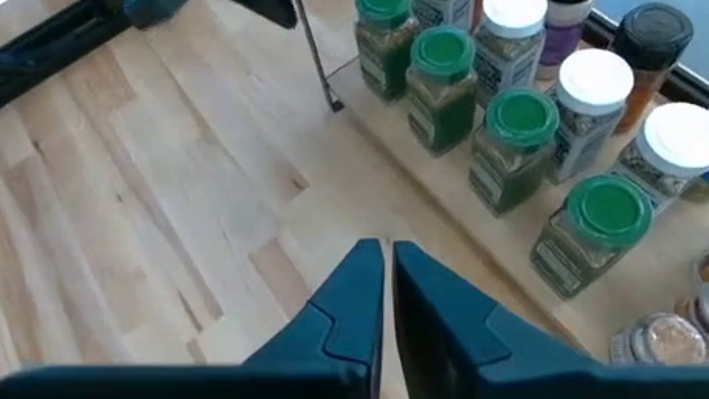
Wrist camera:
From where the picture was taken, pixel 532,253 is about 37 centimetres away.
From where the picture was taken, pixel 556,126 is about 32 centimetres away.
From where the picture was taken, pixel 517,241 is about 39 centimetres away.
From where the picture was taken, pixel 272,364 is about 6 centimetres away.
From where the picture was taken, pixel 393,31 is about 38 centimetres away.
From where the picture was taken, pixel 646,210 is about 28 centimetres away.
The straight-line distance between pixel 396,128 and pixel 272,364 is 41 centimetres.
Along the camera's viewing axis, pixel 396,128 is 45 centimetres out.
